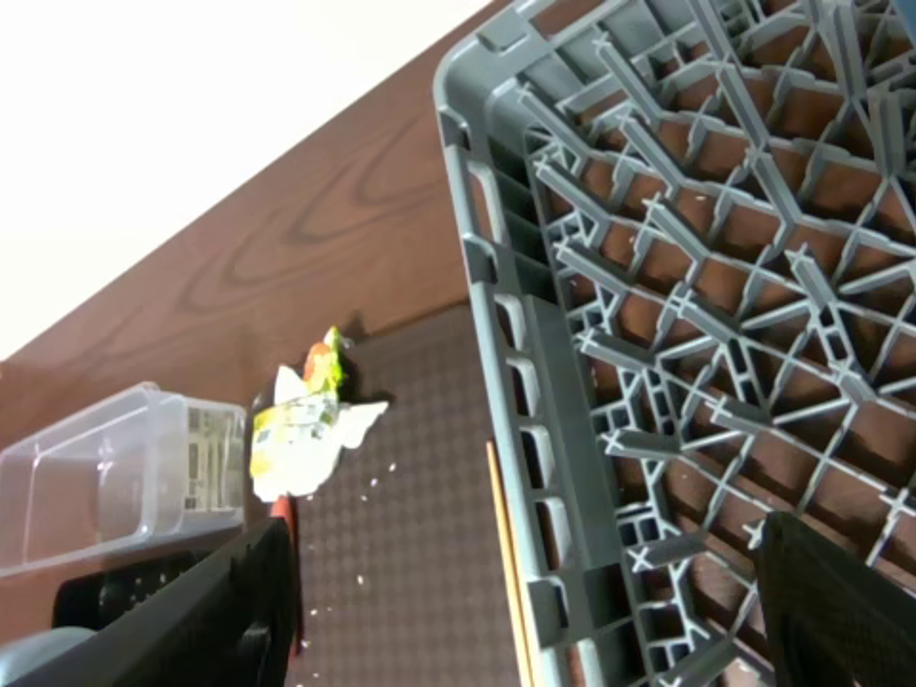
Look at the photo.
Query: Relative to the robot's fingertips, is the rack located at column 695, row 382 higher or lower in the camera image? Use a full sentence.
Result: The rack located at column 695, row 382 is higher in the camera image.
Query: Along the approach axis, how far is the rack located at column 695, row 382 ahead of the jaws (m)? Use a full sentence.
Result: In the pointing direction, the distance still to close between the jaws and the rack located at column 695, row 382 is 0.237 m.
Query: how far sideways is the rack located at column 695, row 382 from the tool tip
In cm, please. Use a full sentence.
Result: With respect to the gripper tips, the lateral displacement of the rack located at column 695, row 382 is 8.9 cm to the right.
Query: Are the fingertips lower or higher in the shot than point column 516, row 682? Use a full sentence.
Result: The fingertips are higher in the shot.
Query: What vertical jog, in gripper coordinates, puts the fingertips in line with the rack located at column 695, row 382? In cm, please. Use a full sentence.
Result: The up/down move of the end effector in its own frame that lines it up with the rack located at column 695, row 382 is 9.6 cm down.
